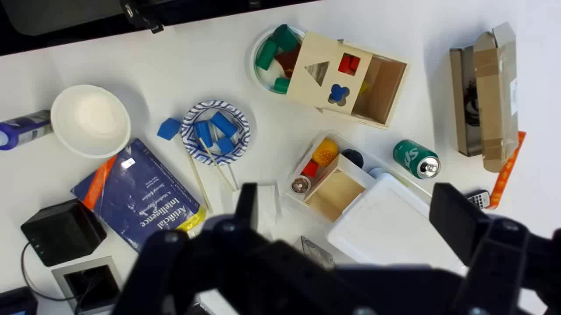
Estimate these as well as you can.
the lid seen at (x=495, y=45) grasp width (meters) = 0.08
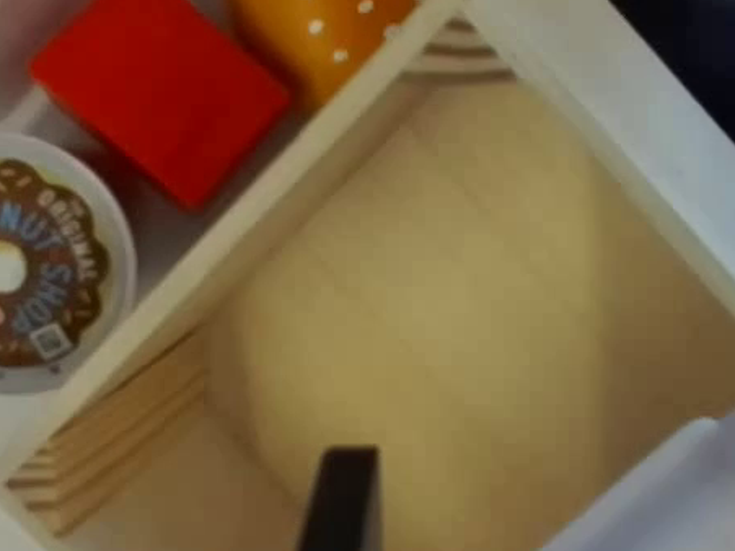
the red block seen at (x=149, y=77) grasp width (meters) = 0.04
